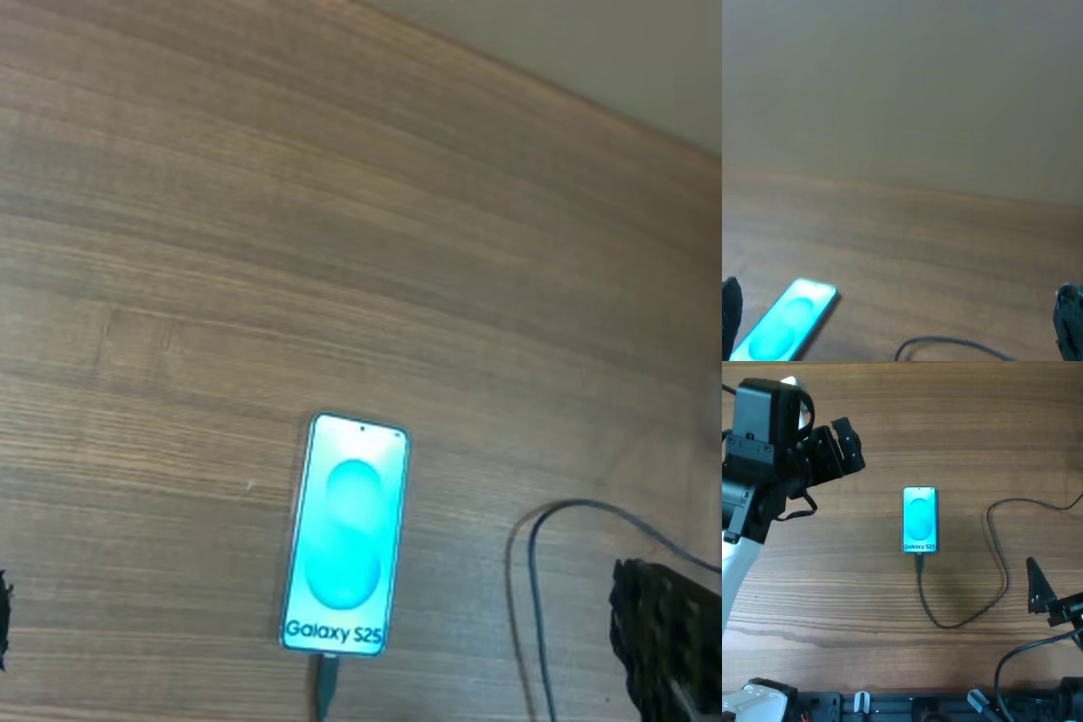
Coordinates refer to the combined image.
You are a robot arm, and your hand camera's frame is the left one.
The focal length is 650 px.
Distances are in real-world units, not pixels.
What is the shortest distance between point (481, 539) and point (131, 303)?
11.34 inches

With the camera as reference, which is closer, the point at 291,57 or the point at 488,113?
the point at 291,57

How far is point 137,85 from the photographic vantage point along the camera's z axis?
42.1cm

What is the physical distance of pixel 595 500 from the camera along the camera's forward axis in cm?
51.6

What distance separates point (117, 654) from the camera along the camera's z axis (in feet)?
1.163

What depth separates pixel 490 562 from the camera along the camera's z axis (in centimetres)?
46.6

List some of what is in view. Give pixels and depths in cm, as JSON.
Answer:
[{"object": "phone", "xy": [345, 532], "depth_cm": 41.6}]

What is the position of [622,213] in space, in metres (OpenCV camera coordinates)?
(0.231, -0.131, 0.590)

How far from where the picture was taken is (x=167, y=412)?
391mm

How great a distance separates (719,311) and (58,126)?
1.885 ft

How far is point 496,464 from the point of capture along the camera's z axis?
48.4 cm

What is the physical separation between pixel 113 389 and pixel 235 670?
0.182 metres

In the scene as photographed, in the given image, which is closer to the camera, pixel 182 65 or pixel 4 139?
pixel 4 139

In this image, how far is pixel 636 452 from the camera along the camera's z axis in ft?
1.785

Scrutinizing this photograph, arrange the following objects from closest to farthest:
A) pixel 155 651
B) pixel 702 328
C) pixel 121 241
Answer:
pixel 155 651 < pixel 121 241 < pixel 702 328

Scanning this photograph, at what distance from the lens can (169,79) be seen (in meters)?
0.432

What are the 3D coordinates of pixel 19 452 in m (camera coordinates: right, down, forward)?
(-0.192, 0.051, 0.352)

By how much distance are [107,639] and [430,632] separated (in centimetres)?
20.7
